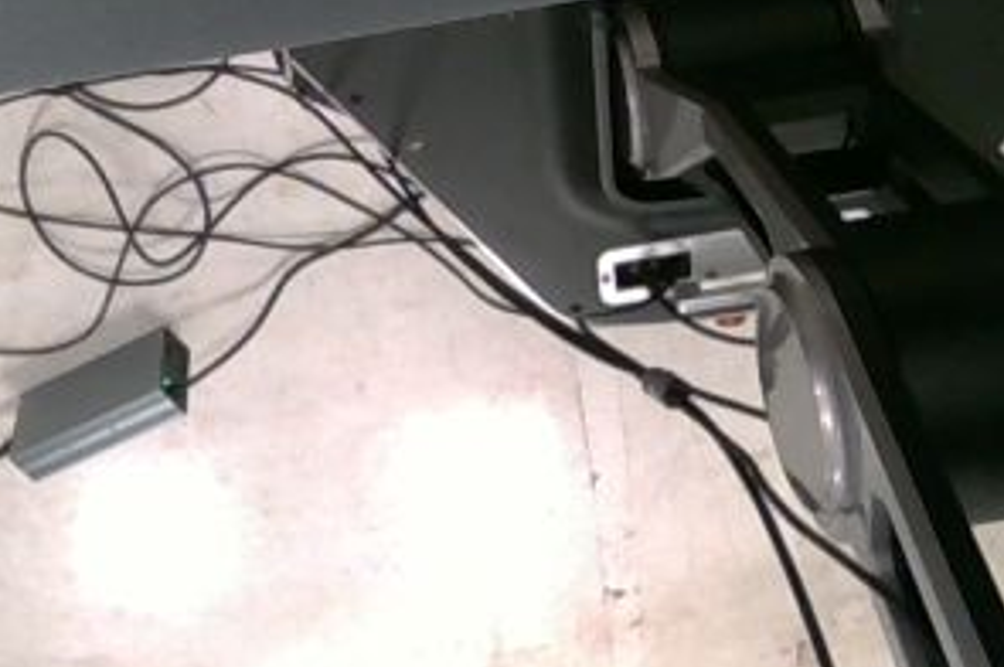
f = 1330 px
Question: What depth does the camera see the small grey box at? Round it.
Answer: approx. 1.3 metres

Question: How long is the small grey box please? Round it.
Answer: approx. 0.2 metres

